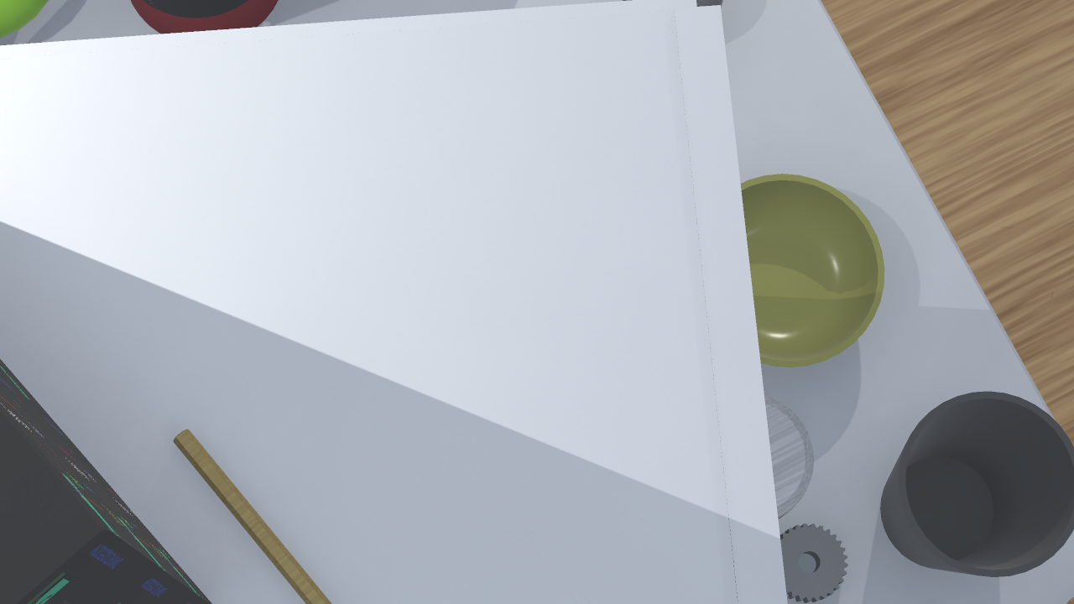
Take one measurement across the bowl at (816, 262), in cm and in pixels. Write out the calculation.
Actual size ~ 8.4 cm
Edge pixels: (807, 177), (827, 358)
Apparent size = sqrt((827 - 807)**2 + (358 - 177)**2) = 182 px
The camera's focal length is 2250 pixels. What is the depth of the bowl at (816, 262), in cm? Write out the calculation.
Depth = focal length * actual size / apparent size = 2250 * 8.4 / 182 = 103.8 cm
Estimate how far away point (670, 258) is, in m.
0.629
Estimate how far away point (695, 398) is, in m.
0.621
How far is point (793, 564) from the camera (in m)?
1.007
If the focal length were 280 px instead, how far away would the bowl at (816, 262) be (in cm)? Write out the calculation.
Depth = focal length * actual size / apparent size = 280 * 8.4 / 182 = 12.9 cm
